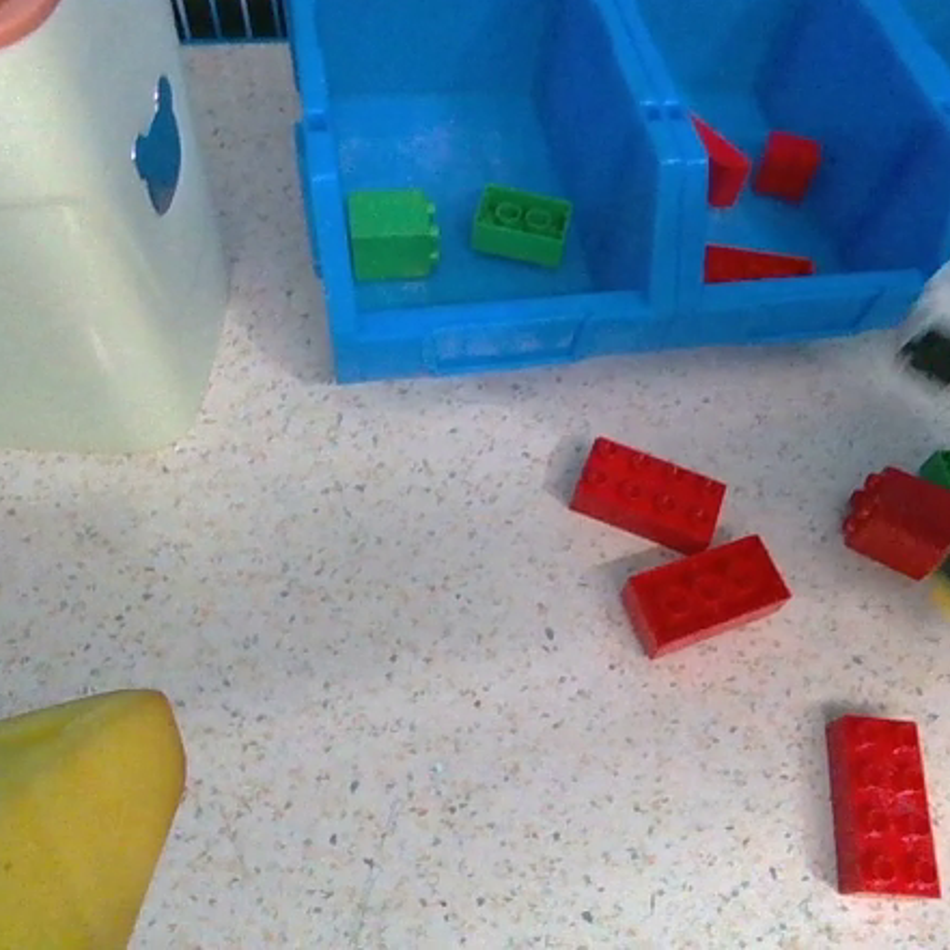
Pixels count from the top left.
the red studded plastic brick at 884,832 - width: 0.035 m
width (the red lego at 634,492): 0.034 m
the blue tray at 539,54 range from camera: 0.491 m
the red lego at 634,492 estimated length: 0.063 m
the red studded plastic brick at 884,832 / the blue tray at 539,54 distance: 0.435 m
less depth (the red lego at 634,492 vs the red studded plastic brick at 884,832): The red studded plastic brick
